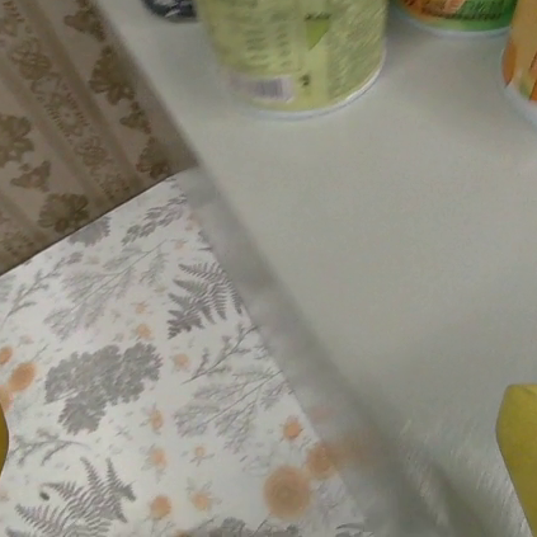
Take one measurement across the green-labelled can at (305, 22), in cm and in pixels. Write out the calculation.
True span ≈ 6.6 cm
Edge pixels: (202, 22), (385, 22)
Apparent span = 385 − 202 = 183 px
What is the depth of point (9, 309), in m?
0.593
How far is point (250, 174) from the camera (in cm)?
18.4
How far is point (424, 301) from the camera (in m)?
0.147
